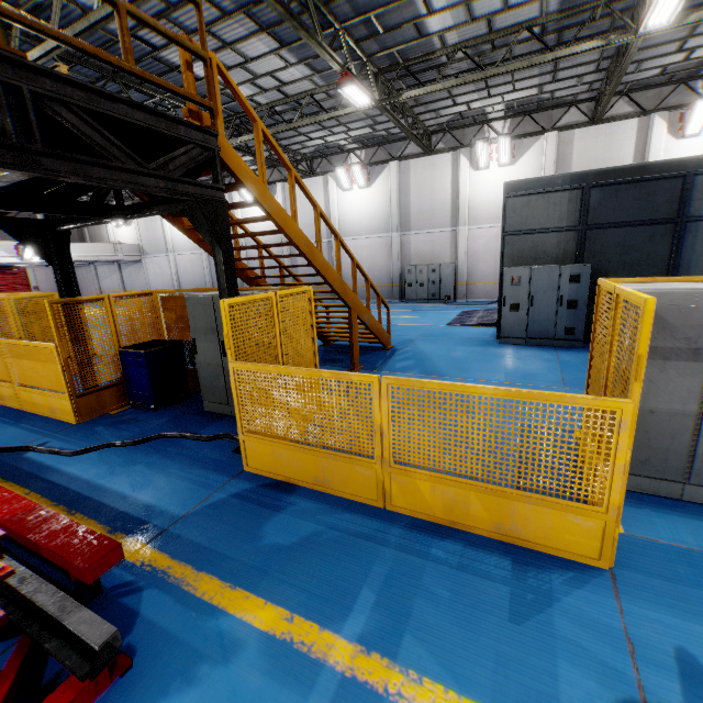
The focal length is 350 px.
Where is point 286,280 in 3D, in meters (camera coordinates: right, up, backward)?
(-4.69, 5.09, -25.25)

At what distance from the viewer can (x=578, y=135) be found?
16375 millimetres

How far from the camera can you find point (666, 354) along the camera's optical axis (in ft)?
11.2

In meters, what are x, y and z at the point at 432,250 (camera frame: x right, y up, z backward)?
(4.72, 5.87, -20.53)

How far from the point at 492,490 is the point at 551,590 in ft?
2.66

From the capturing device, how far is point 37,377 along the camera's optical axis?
6707 mm

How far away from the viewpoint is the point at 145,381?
671 centimetres

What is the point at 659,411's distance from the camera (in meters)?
3.54

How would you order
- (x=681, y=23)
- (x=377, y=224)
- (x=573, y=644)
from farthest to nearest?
(x=377, y=224)
(x=681, y=23)
(x=573, y=644)

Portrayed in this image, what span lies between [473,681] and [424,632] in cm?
40

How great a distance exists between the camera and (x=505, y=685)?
218 cm

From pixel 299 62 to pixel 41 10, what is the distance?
22.4 feet

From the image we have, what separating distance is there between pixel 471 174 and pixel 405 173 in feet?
12.0

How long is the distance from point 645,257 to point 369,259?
49.8 ft

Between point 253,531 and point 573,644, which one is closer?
point 573,644

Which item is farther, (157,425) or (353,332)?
(353,332)

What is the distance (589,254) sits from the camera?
9.48 meters

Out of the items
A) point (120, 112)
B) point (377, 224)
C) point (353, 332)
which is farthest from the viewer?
point (377, 224)

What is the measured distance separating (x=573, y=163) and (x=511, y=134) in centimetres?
326

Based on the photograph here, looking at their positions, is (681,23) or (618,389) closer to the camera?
(618,389)

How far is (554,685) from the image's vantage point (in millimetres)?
2170

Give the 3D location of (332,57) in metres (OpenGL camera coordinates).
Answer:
(-0.53, 8.13, -9.73)

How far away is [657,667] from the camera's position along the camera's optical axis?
2236 millimetres
